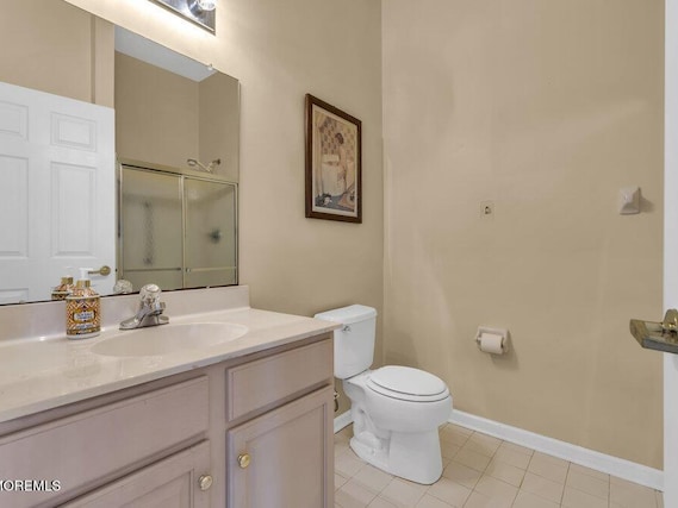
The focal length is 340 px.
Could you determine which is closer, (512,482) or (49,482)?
(49,482)

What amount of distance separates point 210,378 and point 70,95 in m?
0.94

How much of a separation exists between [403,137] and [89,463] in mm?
2228

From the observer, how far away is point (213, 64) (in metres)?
1.35

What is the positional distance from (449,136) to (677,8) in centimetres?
155

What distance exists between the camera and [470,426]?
2.04 meters

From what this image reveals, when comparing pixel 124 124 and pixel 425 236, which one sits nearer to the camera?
pixel 124 124

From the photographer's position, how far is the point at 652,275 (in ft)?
5.15

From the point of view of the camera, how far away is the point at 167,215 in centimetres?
121

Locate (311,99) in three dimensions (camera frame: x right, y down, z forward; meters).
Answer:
(-0.15, -0.81, 1.77)

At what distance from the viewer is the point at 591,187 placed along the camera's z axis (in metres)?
1.69

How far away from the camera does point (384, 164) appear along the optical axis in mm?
2363

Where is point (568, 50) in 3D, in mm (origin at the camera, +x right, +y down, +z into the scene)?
(1145, -1019, 1739)

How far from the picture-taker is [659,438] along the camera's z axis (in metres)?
1.57

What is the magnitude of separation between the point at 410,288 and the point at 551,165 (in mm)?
1031

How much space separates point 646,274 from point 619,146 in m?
0.60

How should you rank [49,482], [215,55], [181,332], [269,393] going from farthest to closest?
[215,55] > [181,332] > [269,393] > [49,482]

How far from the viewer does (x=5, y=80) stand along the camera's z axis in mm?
861

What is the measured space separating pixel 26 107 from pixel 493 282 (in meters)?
2.11

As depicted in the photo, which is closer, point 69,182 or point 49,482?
point 49,482

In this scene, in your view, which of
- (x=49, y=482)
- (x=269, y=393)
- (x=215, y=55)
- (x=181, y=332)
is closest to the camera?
(x=49, y=482)

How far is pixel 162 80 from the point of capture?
1203 millimetres

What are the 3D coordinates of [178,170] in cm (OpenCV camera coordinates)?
(-61, -31, 124)
